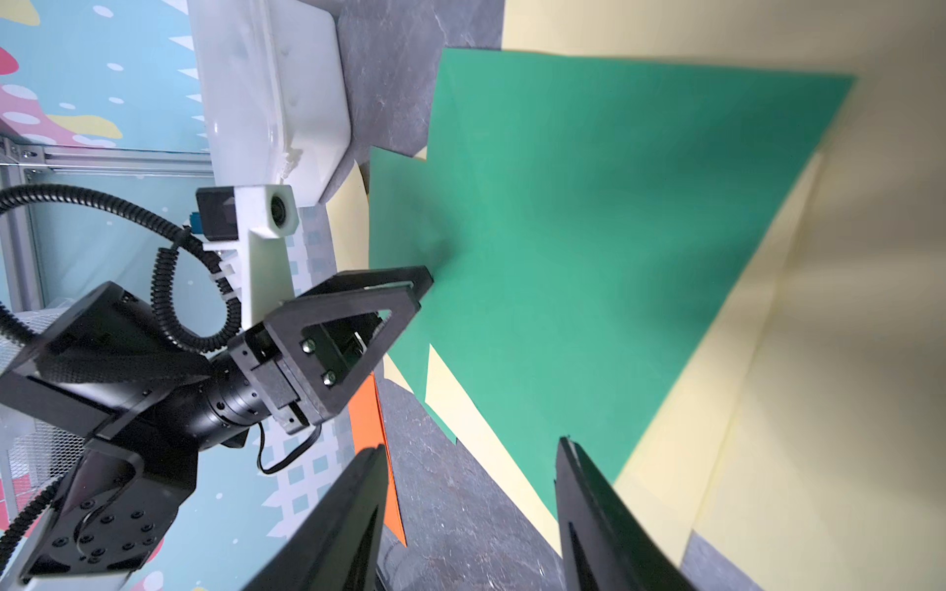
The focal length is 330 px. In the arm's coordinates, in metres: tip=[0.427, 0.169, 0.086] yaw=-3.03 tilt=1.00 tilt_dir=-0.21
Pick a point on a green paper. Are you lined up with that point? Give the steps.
Green paper: at (586, 208)
Going straight down, the gripper lands at: (618, 397)
Error right in the picture ≈ -0.020 m
Error up in the picture ≈ 0.072 m
Picture right, in the arm's axes = (cos(yaw), sin(yaw)) = (cos(-3.03), sin(-3.03)) = (-0.994, -0.111)
Picture up, in the arm's axes = (-sin(yaw), cos(yaw)) = (0.111, -0.994)
Move = error right × picture right + error up × picture up = -0.020 × (-0.994, -0.111) + 0.072 × (0.111, -0.994) = (0.028, -0.069) m
Goal = tip + move = (0.427, 0.169) + (0.028, -0.069) = (0.455, 0.100) m
Distance to move = √(0.028² + (-0.069)²) = 0.074 m
Lined up (within 0.02 m)? 0.074 ≥ 0.02, so no
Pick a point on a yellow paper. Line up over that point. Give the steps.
Yellow paper: at (448, 399)
Going straight down, the gripper lands at: (618, 397)
Error right in the picture ≈ -0.137 m
Error up in the picture ≈ -0.062 m
Picture right, in the arm's axes = (cos(yaw), sin(yaw)) = (cos(-3.03), sin(-3.03)) = (-0.994, -0.111)
Picture up, in the arm's axes = (-sin(yaw), cos(yaw)) = (0.111, -0.994)
Move = error right × picture right + error up × picture up = -0.137 × (-0.994, -0.111) + (-0.062) × (0.111, -0.994) = (0.129, 0.077) m
Goal = tip + move = (0.427, 0.169) + (0.129, 0.077) = (0.556, 0.246) m
Distance to move = √(0.129² + 0.077²) = 0.150 m
Lined up to begin with (within 0.02 m)? 0.150 ≥ 0.02, so no
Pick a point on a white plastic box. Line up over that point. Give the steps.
White plastic box: at (264, 44)
Going straight down, the gripper lands at: (618, 397)
Error right in the picture ≈ -0.332 m
Error up in the picture ≈ 0.220 m
Picture right, in the arm's axes = (cos(yaw), sin(yaw)) = (cos(-3.03), sin(-3.03)) = (-0.994, -0.111)
Picture up, in the arm's axes = (-sin(yaw), cos(yaw)) = (0.111, -0.994)
Move = error right × picture right + error up × picture up = -0.332 × (-0.994, -0.111) + 0.220 × (0.111, -0.994) = (0.354, -0.182) m
Goal = tip + move = (0.427, 0.169) + (0.354, -0.182) = (0.781, -0.013) m
Distance to move = √(0.354² + (-0.182)²) = 0.398 m
Lined up to begin with (within 0.02 m)? 0.398 ≥ 0.02, so no
